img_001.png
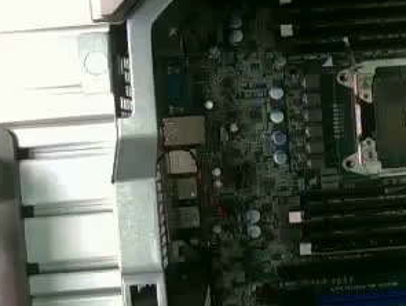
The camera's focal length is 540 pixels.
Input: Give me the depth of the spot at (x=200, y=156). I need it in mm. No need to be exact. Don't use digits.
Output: Three hundred forty millimetres
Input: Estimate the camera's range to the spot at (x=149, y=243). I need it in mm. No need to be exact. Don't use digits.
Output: Two hundred six millimetres
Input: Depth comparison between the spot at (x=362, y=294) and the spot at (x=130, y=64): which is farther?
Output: The spot at (x=362, y=294)
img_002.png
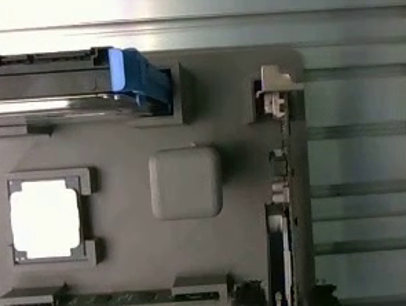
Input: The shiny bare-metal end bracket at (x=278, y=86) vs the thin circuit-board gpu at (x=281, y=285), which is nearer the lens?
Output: The shiny bare-metal end bracket
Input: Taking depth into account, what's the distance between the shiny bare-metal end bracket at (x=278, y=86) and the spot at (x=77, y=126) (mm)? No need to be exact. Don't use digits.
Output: One hundred seventy-five millimetres
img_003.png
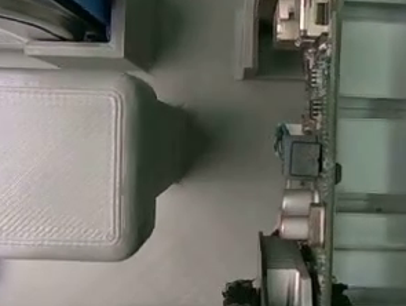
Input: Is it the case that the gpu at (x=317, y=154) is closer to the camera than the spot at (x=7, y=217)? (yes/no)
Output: No
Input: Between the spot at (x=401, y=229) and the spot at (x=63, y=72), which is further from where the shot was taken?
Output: The spot at (x=401, y=229)
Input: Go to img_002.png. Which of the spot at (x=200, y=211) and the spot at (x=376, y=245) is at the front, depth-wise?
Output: The spot at (x=200, y=211)
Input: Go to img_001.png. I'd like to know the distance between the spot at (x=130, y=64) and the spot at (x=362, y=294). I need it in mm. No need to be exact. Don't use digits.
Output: Two hundred twenty-three millimetres
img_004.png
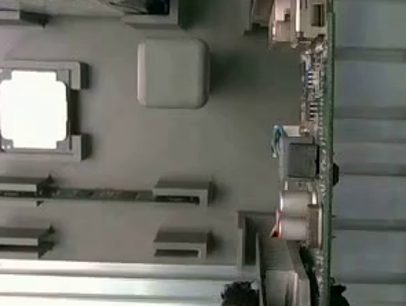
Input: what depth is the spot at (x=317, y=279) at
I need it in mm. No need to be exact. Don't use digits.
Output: One hundred thirty-one millimetres
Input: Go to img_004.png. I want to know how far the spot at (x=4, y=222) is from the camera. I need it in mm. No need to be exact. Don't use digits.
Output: Three hundred eighty-nine millimetres
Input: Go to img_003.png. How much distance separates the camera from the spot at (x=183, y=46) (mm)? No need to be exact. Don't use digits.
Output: Two hundred twenty millimetres
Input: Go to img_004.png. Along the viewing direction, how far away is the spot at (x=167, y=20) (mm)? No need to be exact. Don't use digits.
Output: Three hundred twenty-three millimetres
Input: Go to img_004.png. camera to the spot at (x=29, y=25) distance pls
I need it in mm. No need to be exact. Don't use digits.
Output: Three hundred sixty-seven millimetres
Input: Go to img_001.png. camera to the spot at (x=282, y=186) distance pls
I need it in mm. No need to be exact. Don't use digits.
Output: Three hundred forty-nine millimetres
